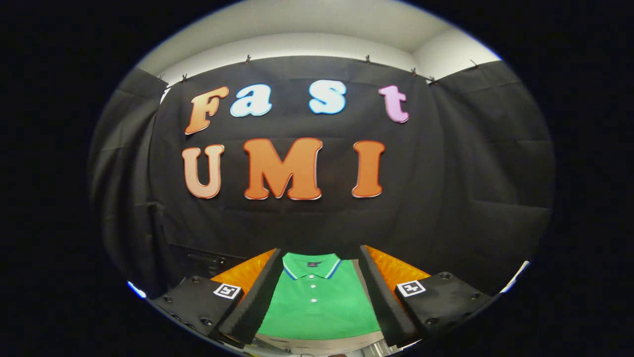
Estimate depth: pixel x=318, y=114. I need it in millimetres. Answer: About 878 mm.
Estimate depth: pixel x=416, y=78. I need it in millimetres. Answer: About 926 mm.
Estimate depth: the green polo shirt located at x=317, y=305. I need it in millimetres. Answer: About 283 mm.
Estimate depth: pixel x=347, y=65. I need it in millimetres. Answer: About 866 mm.
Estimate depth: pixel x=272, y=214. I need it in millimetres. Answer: About 876 mm.
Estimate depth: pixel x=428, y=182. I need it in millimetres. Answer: About 1003 mm.
